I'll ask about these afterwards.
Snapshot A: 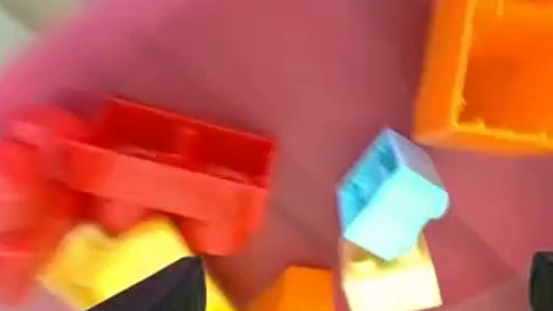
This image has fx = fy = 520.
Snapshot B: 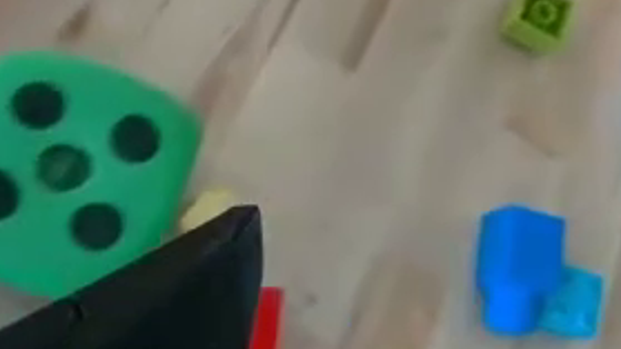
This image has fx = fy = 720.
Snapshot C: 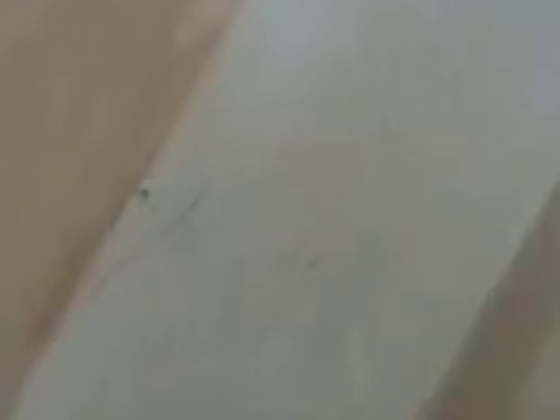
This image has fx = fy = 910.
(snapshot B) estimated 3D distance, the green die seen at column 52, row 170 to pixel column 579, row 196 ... 27.2 centimetres
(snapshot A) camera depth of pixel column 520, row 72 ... 13.7 centimetres
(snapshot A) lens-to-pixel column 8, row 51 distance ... 18.8 centimetres
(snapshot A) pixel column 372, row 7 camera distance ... 17.2 centimetres
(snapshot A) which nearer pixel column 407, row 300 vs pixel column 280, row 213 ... pixel column 407, row 300
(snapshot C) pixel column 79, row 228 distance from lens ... 9.9 centimetres
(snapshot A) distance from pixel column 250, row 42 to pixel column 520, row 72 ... 8.8 centimetres
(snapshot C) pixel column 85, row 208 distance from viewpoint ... 9.9 centimetres
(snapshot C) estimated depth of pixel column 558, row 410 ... 11.3 centimetres
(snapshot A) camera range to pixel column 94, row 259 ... 18.5 centimetres
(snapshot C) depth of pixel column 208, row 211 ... 10.1 centimetres
